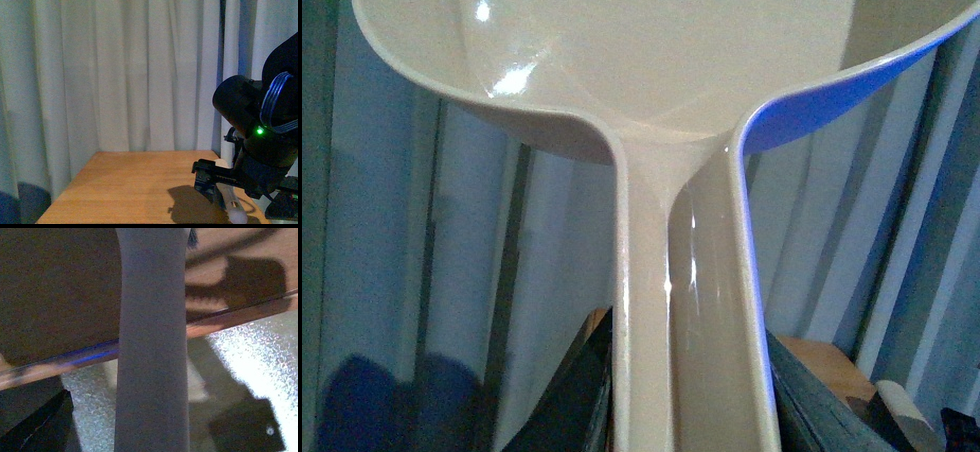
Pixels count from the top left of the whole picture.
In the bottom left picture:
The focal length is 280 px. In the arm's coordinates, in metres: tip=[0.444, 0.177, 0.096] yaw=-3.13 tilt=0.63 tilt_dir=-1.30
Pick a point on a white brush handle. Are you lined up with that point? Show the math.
White brush handle: at (150, 342)
Spot straight below the gripper: (184, 401)
Offset right in the picture: about -0.012 m
Offset up in the picture: about 0.020 m
Picture right, in the arm's axes = (cos(yaw), sin(yaw)) = (cos(-3.13), sin(-3.13)) = (-1.000, -0.012)
Picture up, in the arm's axes = (-sin(yaw), cos(yaw)) = (0.012, -1.000)
Move = offset right * picture right + offset up * picture up = -0.012 * (-1.000, -0.012) + 0.020 * (0.012, -1.000) = (0.012, -0.020) m
New position = tip + move = (0.444, 0.177) + (0.012, -0.020) = (0.456, 0.157) m
Distance to move = sqrt(0.012^2 + (-0.020)^2) = 0.023 m
Lined up (within 0.02 m)? 0.023 >= 0.02, so no
